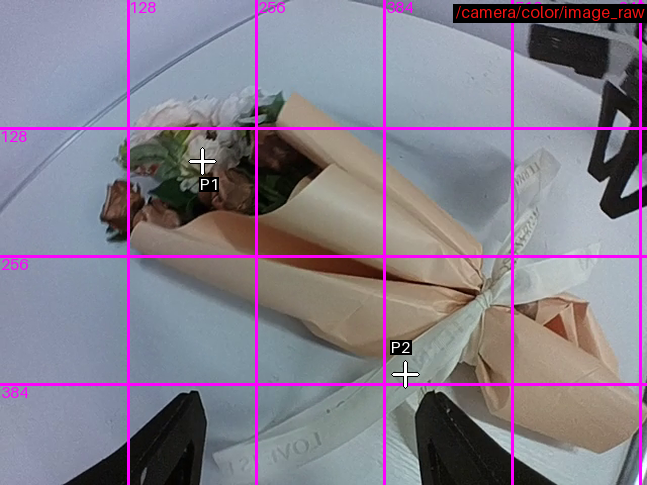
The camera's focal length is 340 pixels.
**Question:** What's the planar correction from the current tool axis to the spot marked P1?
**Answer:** left: 93 mm, then up: 27 mm

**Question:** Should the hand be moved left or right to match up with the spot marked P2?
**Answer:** right

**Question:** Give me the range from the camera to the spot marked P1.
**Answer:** 268 mm

